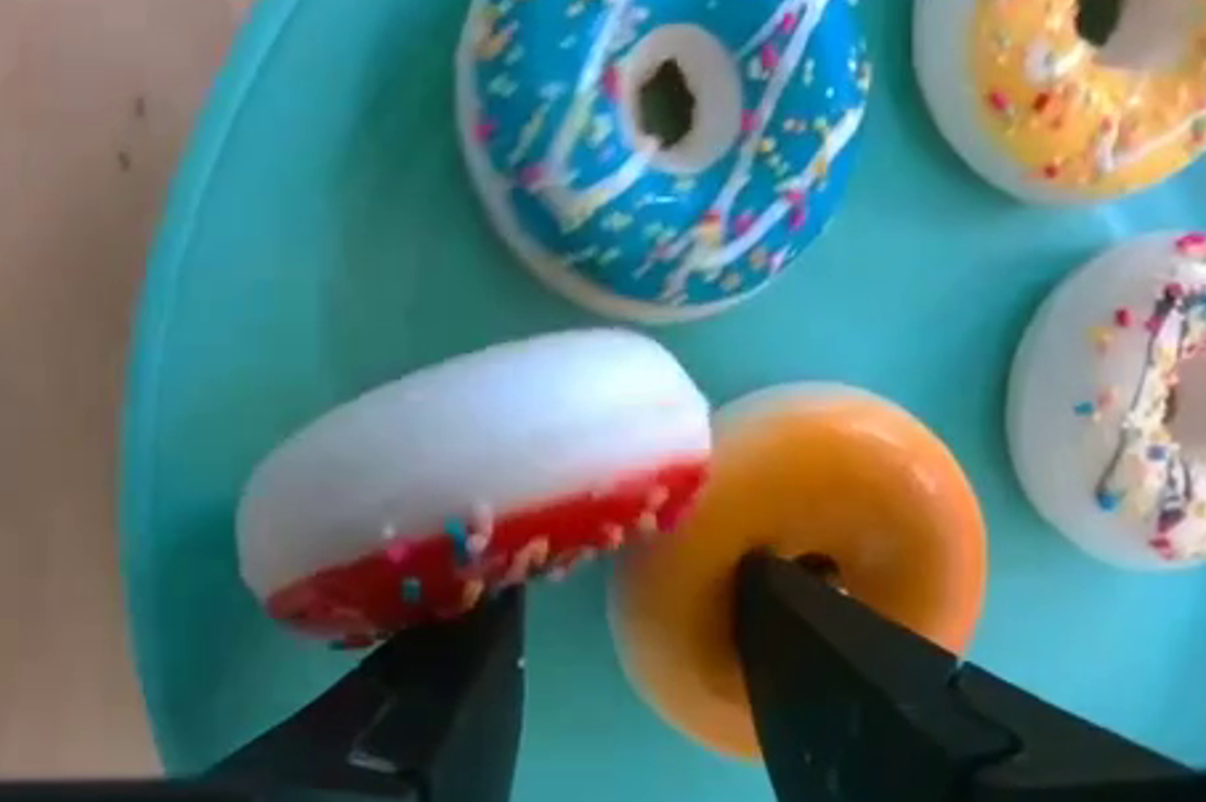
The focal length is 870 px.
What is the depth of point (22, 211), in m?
0.094
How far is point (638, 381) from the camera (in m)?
0.081
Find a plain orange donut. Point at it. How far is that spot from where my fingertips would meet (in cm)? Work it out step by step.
Where the fingertips would meet: at (650, 601), depth ~ 10.9 cm
Plain orange donut: at (840, 484), depth ~ 9.9 cm
Forward = object depth - fingertip depth = 9.9 - 10.9 = -1.0 cm
Right of the fingertips ~ 2.1 cm
Down from the fingertips ~ -1.5 cm
Straight-line distance = sqrt(forward**2 + right**2 + down**2) = sqrt((-1.0)**2 + 2.1**2 + (-1.5)**2) = 2.8 cm
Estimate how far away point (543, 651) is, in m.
0.107
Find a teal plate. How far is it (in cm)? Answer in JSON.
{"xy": [333, 277], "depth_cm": 9.0}
